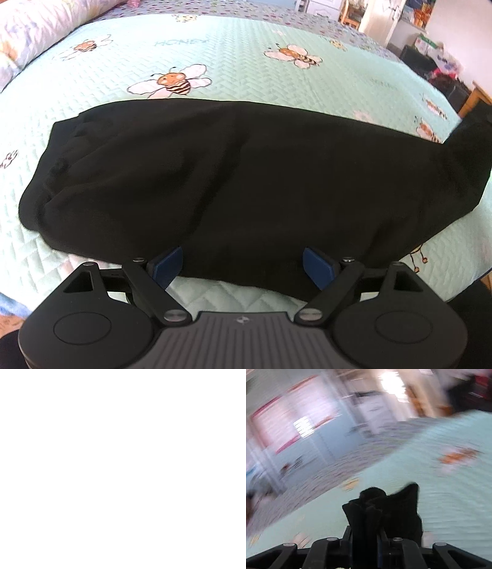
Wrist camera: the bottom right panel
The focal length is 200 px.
**Question:** I want to know how far the surface at 275,554 is from the camera.
A: 4 centimeters
B: 7 centimeters
C: 30 centimeters
D: 15 centimeters
**Answer:** B

**Question:** Is the surface at 246,449 at less than 400 centimeters from the camera?
A: Yes
B: No
**Answer:** A

**Question:** i need the depth for the surface at 292,482
A: 132 centimeters
B: 236 centimeters
**Answer:** B

**Question:** Estimate depth: the surface at 413,565.
A: 3 centimeters
B: 7 centimeters
**Answer:** B

**Question:** whats closer to the camera the surface at 338,439 or the surface at 443,535
A: the surface at 338,439
B: the surface at 443,535
**Answer:** B

